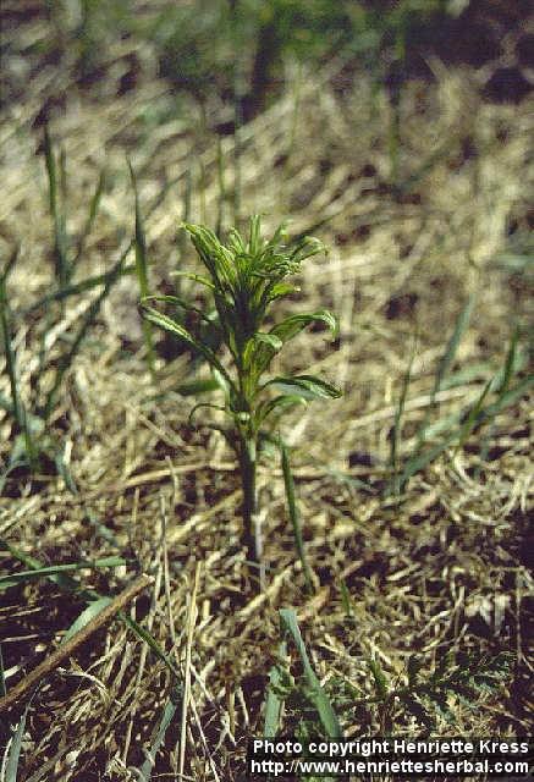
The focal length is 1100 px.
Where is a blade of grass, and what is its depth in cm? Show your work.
Location: (142, 271)
Edge pixels: (130, 161), (152, 372)
Size in the image = √((152 - 130)² + (372 - 161)²) = 212 px
Real size ≈ 9.1 cm
Distance from the camera = focal length × real size / size in the image = 1100 × 9.1 / 212 = 47.2 cm
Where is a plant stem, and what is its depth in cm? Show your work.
Location: (251, 500)
Edge pixels: (246, 434), (262, 585)
Size in the image = √((262 - 246)² + (585 - 434)²) = 152 px
Real size ≈ 6.3 cm
Distance from the camera = focal length × real size / size in the image = 1100 × 6.3 / 152 = 45.6 cm
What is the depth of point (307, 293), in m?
0.590
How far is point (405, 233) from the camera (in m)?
0.619
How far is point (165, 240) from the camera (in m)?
0.603
